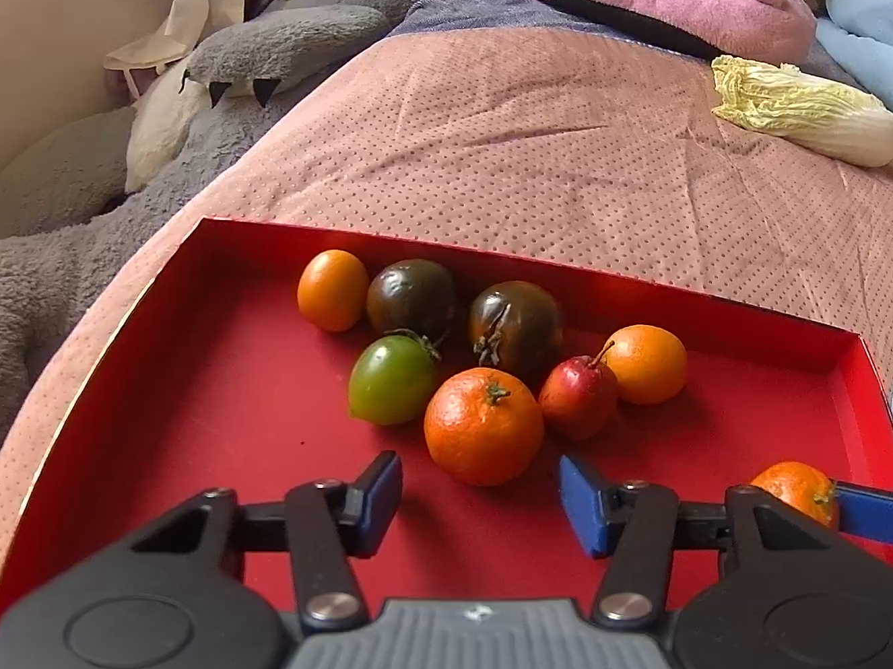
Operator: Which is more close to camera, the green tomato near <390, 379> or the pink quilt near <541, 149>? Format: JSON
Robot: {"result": "green tomato"}
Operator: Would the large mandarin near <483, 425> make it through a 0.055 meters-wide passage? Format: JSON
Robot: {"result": true}
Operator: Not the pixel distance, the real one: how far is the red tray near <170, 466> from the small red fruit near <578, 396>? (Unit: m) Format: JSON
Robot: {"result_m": 0.16}
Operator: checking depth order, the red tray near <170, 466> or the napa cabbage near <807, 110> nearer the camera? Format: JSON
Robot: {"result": "red tray"}
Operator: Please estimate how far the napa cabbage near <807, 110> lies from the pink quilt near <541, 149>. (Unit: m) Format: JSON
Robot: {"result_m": 0.27}
